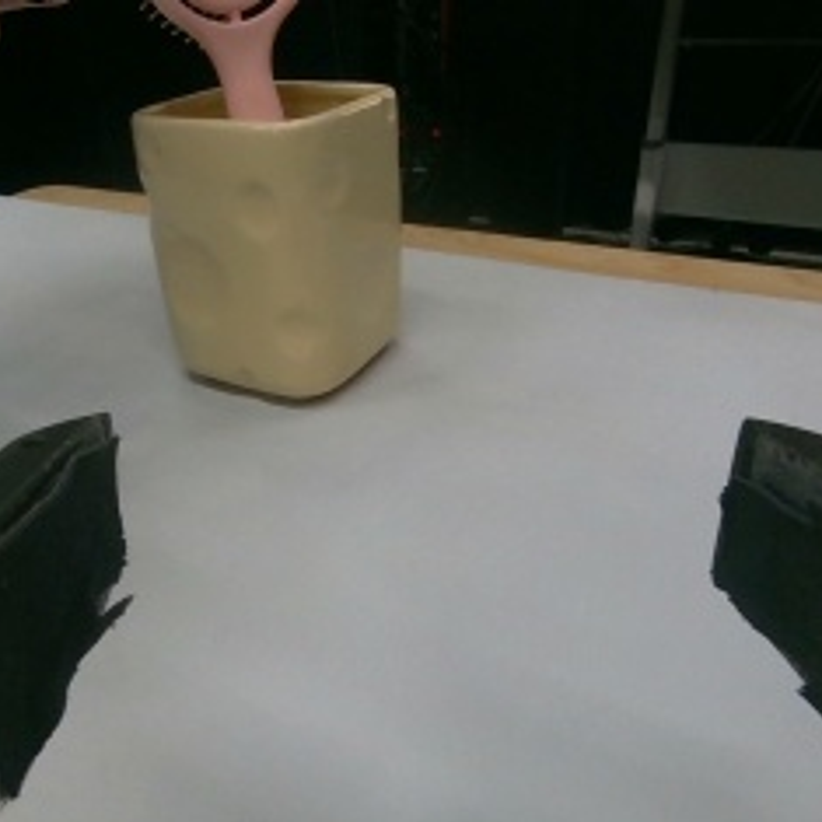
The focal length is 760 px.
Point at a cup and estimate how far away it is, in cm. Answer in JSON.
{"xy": [274, 194], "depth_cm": 25.9}
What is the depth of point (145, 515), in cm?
25.7
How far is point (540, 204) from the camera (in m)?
1.740
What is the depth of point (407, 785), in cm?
17.0
